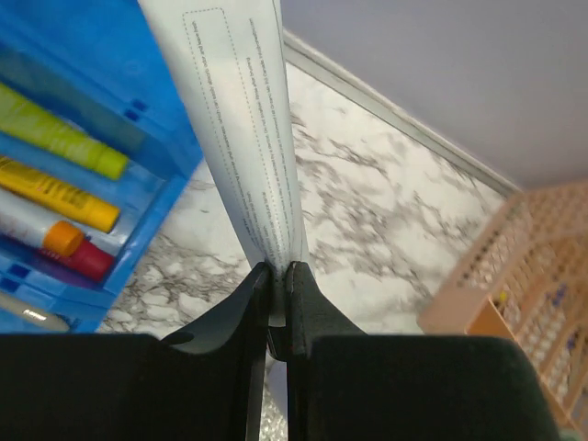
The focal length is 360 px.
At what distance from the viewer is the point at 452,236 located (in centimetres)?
58.1

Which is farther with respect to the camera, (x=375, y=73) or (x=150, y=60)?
(x=375, y=73)

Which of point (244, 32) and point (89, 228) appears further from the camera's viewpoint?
point (89, 228)

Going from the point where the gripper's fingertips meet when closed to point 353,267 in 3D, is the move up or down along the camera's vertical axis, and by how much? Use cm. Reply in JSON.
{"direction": "down", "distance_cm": 4.0}

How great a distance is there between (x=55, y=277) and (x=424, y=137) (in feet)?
1.724

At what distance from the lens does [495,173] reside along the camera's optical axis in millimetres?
639

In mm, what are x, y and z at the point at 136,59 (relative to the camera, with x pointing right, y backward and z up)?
(-180, -398, 186)

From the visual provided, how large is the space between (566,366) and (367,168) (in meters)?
0.482

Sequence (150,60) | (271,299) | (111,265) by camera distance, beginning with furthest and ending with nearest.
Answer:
1. (150,60)
2. (111,265)
3. (271,299)

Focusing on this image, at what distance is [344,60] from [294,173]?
0.439 meters

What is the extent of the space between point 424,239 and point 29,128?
0.512 m

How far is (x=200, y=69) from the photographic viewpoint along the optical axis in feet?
0.349

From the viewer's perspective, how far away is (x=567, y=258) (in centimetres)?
65.4

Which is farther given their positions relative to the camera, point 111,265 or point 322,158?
point 322,158

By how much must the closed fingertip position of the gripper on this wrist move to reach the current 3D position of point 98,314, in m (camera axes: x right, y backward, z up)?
(-0.164, -0.159, -0.059)

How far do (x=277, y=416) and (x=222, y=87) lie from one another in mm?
91

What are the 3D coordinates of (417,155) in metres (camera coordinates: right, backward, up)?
(0.189, -0.566, 0.110)

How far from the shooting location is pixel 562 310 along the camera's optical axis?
65.2 cm

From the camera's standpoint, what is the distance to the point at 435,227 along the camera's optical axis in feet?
1.860

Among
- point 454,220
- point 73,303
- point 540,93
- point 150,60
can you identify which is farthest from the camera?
point 454,220

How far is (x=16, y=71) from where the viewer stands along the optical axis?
0.302 m

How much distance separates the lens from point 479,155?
620 millimetres

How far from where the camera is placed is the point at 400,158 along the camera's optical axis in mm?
549

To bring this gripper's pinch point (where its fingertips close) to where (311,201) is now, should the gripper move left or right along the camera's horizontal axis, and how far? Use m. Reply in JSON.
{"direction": "right", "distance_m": 0.026}

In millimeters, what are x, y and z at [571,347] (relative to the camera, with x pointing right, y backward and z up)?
(478, -620, -213)

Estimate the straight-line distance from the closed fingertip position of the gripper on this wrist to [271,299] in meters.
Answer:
0.048

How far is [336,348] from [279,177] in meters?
0.098
